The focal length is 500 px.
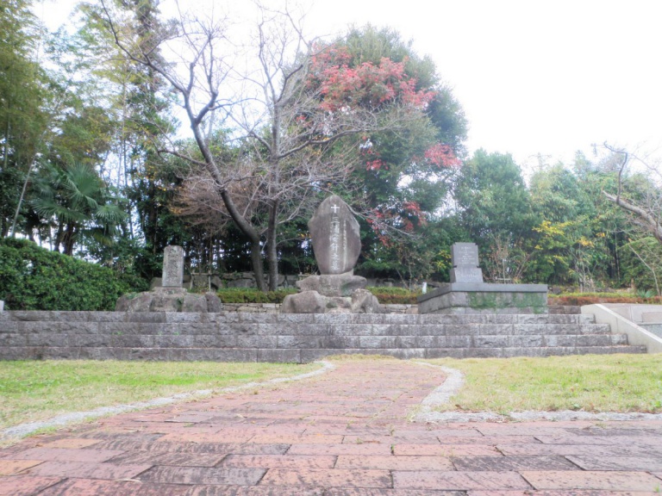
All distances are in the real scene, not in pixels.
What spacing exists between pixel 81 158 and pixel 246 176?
678 cm

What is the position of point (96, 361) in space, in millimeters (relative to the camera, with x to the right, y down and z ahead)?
(-3423, 1652, 7289)

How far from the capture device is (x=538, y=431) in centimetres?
228

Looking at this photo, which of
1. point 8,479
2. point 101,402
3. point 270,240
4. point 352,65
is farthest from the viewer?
point 352,65

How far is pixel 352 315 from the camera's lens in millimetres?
9164

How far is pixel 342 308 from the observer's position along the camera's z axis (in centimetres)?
1012

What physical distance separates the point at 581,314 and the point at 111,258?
14.2 m

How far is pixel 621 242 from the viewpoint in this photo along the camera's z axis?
79.8 ft

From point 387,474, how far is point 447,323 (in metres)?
8.37

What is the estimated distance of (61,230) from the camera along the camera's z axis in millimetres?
15797

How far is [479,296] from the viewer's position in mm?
12305

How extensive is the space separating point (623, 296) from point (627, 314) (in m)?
8.01

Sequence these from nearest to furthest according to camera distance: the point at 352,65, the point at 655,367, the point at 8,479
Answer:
the point at 8,479 < the point at 655,367 < the point at 352,65

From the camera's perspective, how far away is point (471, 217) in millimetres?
20641

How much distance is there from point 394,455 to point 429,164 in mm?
18062

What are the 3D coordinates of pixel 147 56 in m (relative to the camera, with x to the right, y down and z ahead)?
(-4.67, -4.89, 12.76)

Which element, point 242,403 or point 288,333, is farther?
point 288,333

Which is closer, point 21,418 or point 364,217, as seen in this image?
point 21,418

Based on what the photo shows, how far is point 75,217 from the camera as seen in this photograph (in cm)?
1480

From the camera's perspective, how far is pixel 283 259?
19.3m

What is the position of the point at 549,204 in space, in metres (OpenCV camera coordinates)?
(9.71, -1.94, 22.23)

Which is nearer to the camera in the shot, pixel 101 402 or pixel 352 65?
pixel 101 402

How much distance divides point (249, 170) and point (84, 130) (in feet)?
17.7
